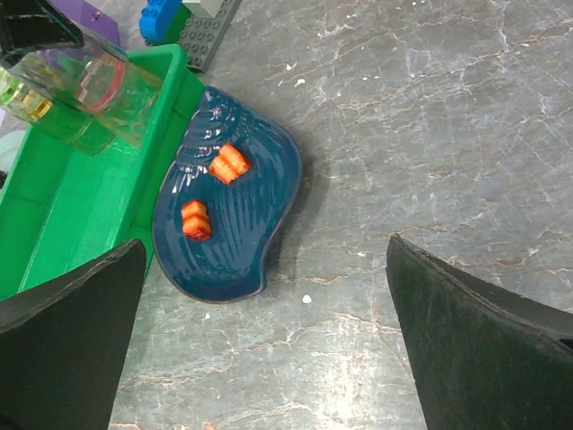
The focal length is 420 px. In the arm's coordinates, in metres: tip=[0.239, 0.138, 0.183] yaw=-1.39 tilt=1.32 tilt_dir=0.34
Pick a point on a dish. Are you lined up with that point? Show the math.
Dish: pixel (214, 266)
Going straight down, the gripper lands at: (397, 306)
Error right in the picture ≈ -0.147 m
Error up in the picture ≈ 0.041 m
Picture right, in the arm's axes = (cos(yaw), sin(yaw)) = (cos(-1.39), sin(-1.39)) = (0.180, -0.984)
Picture up, in the arm's axes = (-sin(yaw), cos(yaw)) = (0.984, 0.180)
Move = error right × picture right + error up × picture up = -0.147 × (0.180, -0.984) + 0.041 × (0.984, 0.180) = (0.014, 0.152) m
New position = tip + move = (0.239, 0.138) + (0.014, 0.152) = (0.253, 0.290) m
Distance to move = √(0.014² + 0.152²) = 0.153 m
Lined up (within 0.02 m)? 0.153 ≥ 0.02, so no
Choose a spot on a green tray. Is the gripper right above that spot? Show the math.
Green tray: pixel (76, 201)
Going straight down, the gripper lands at: (397, 306)
Error right in the picture ≈ -0.386 m
Error up in the picture ≈ 0.157 m
Picture right, in the arm's axes = (cos(yaw), sin(yaw)) = (cos(-1.39), sin(-1.39)) = (0.180, -0.984)
Picture up, in the arm's axes = (-sin(yaw), cos(yaw)) = (0.984, 0.180)
Move = error right × picture right + error up × picture up = -0.386 × (0.180, -0.984) + 0.157 × (0.984, 0.180) = (0.085, 0.408) m
New position = tip + move = (0.239, 0.138) + (0.085, 0.408) = (0.324, 0.546) m
Distance to move = √(0.085² + 0.408²) = 0.417 m
Lined up (within 0.02 m)? 0.417 ≥ 0.02, so no
